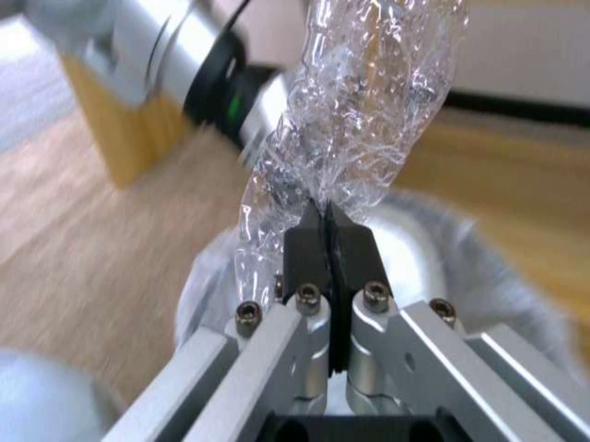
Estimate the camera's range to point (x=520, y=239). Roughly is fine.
Around 514 mm.
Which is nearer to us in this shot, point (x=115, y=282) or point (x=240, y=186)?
Point (x=115, y=282).
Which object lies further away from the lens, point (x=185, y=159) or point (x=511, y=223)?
Point (x=185, y=159).
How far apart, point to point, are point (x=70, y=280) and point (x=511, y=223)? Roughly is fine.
Around 880 mm.
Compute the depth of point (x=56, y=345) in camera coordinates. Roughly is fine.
Around 543 mm.
